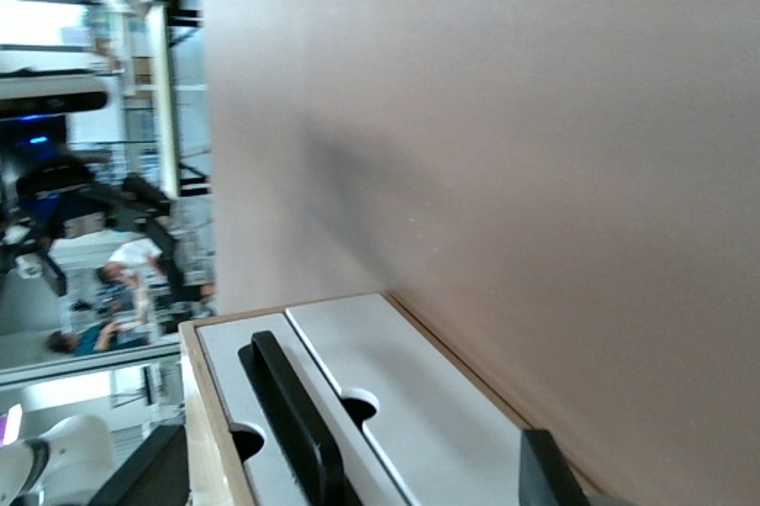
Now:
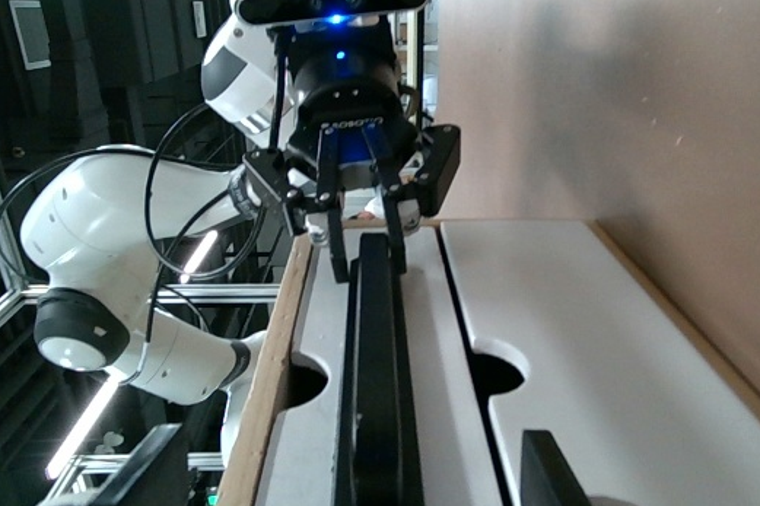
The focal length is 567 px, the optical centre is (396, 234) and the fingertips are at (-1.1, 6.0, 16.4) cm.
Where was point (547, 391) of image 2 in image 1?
[396, 416]
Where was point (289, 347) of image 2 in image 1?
[226, 420]
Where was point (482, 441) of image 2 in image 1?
[367, 448]
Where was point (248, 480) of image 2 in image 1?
[248, 501]
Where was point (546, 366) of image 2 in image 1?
[389, 400]
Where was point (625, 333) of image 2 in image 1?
[425, 371]
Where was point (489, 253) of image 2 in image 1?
[326, 326]
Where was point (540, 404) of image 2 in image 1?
[395, 425]
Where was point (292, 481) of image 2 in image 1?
[274, 495]
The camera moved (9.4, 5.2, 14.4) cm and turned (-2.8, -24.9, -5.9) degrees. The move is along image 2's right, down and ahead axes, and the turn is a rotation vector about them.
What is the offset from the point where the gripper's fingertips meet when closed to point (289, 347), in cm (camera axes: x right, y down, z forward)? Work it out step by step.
Same point in image 1: (226, 420)
Lens distortion: small
With the camera's turn undone = (226, 420) rotated by (2.8, 24.9, 5.9) degrees = (462, 378)
Shift in x = 462 - 289 = 173 px
Pixels from centre = 462 - 396 = 66 px
Depth = (focal length × move right - pixels from centre × move ahead) / shift = (567 × 9.4 - 66 × 14.4) / 173 = (5329.8 - 950.4) / 173 = 4379.4 / 173 = 25.3 cm
Right of the camera = (x - centre x) × depth / focal length = (289 - 396) × 25.3 / 567 = -4.8 cm
Down from the camera = (y - centre y) × depth / focal length = (347 - 234) × 25.3 / 567 = 5.0 cm
From the fingertips = (right, down, depth) - fingertips = (-4.8, 5.0, 25.3) - (-1.1, 6.0, 16.4) = (-3.7, -1.0, 8.9) cm
Would closing now pinch that exact spot? no
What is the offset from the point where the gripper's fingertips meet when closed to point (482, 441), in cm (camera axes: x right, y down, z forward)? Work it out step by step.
Same point in image 1: (367, 448)
Lens distortion: small
With the camera's turn undone = (367, 448) rotated by (2.8, 24.9, 5.9) degrees = (600, 439)
Shift in x = 600 - 482 = 118 px
Pixels from centre = 600 - 396 = 204 px
Depth = (focal length × move right - pixels from centre × move ahead) / shift = (567 × 9.4 - 204 × 14.4) / 118 = (5329.8 - 2937.6) / 118 = 2392.2 / 118 = 20.3 cm
Right of the camera = (x - centre x) × depth / focal length = (482 - 396) × 20.3 / 567 = 3.1 cm
Down from the camera = (y - centre y) × depth / focal length = (441 - 234) × 20.3 / 567 = 7.4 cm
From the fingertips = (right, down, depth) - fingertips = (3.1, 7.4, 20.3) - (-1.1, 6.0, 16.4) = (4.2, 1.4, 3.9) cm
Would closing now pinch that exact spot? no
